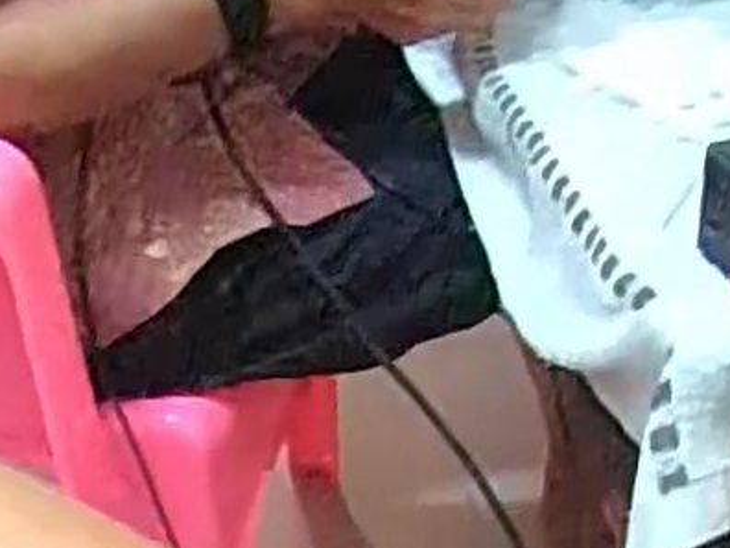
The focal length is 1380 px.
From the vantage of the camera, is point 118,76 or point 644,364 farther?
point 118,76

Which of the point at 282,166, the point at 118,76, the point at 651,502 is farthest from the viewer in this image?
the point at 282,166

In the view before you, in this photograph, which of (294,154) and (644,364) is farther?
(294,154)

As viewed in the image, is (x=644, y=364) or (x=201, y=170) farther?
(x=201, y=170)

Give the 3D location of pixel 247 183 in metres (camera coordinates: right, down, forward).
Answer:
(-0.066, -0.051, 0.785)

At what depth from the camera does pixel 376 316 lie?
806 millimetres

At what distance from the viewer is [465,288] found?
80.1 cm

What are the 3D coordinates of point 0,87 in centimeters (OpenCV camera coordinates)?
(-18.4, -9.4, 70.4)

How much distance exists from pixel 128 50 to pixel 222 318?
165mm

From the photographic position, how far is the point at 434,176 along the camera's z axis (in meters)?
0.80

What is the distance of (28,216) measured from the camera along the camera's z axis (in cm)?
72.5

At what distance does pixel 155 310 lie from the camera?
2.580 ft

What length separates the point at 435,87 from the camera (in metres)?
0.87

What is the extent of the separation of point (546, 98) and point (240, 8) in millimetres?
178

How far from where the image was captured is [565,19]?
78.9 cm

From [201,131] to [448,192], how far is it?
0.15 m

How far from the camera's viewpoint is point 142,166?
0.75 metres

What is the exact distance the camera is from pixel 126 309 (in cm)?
78.0

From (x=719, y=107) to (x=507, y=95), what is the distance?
0.367ft

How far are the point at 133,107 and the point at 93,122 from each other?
0.073 feet

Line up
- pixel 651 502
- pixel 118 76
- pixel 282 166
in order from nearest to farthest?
pixel 651 502 → pixel 118 76 → pixel 282 166

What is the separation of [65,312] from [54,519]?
0.53 m

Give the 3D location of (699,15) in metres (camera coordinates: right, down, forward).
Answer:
(0.194, -0.149, 0.793)
